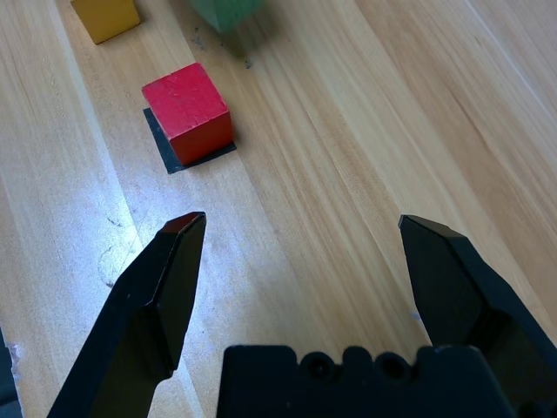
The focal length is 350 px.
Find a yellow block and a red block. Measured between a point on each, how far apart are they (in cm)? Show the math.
Yellow block: at (106, 17), depth ≈ 24.4 cm
Red block: at (187, 111), depth ≈ 20.1 cm
Gap in the image plane ≈ 10.6 cm
Depth gap = 24.4 − 20.1 = 4.3 cm
Total distance = √(gap in the image plane² + depth gap²) = √(10.6² + 4.3²) = 11.4 cm
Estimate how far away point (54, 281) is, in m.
0.207
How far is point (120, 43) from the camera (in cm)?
25.9
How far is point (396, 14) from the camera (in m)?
0.279
